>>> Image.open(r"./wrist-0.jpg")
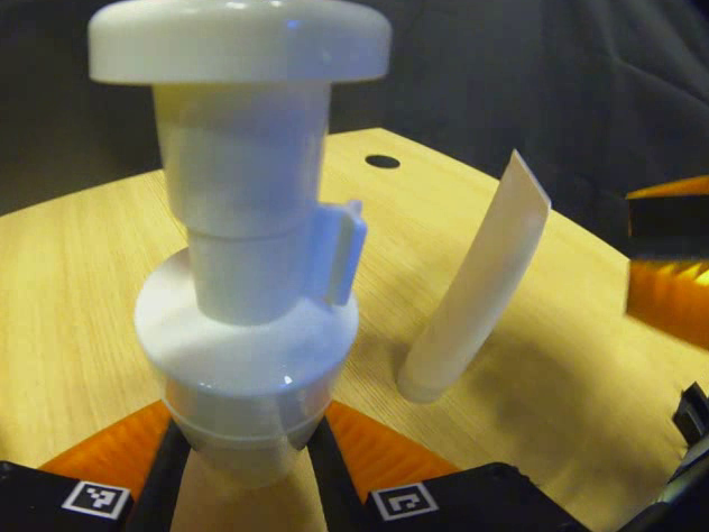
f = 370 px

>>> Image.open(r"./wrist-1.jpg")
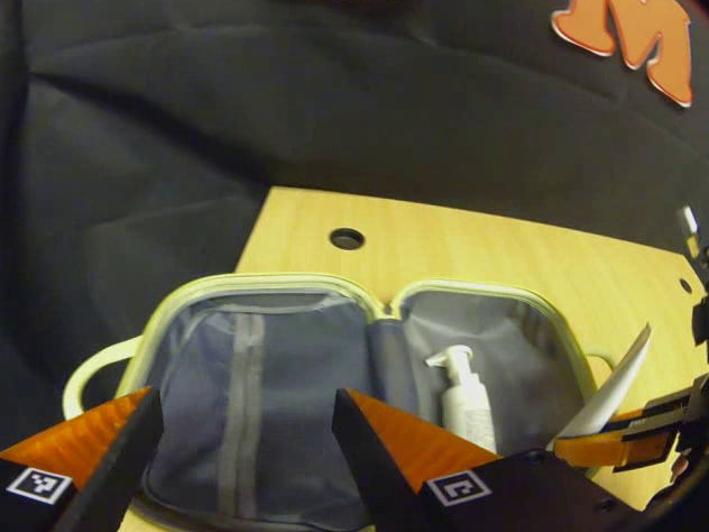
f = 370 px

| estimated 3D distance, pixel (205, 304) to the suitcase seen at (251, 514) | 24 centimeters. |
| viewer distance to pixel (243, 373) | 31 centimeters. |
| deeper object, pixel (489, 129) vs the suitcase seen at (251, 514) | Pixel (489, 129). |
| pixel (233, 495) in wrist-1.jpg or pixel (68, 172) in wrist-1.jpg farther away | Pixel (68, 172) in wrist-1.jpg. |
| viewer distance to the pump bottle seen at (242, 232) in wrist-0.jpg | 6 centimeters. |
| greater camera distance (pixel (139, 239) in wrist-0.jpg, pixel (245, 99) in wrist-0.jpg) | Pixel (139, 239) in wrist-0.jpg. |
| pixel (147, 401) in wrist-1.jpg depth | 11 centimeters. |
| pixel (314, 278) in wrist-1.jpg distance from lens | 38 centimeters. |
